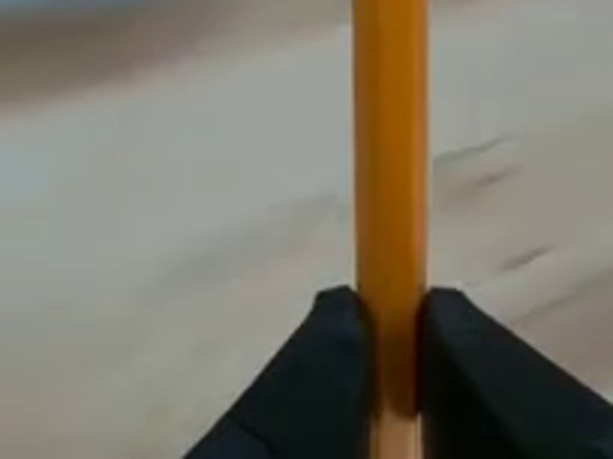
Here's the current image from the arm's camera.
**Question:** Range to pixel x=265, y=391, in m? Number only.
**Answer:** 0.081

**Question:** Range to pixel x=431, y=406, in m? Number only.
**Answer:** 0.093

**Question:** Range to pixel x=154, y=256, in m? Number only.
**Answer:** 0.252

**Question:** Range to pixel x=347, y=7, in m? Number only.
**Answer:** 0.276

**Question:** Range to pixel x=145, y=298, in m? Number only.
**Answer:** 0.250

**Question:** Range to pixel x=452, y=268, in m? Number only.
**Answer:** 0.290

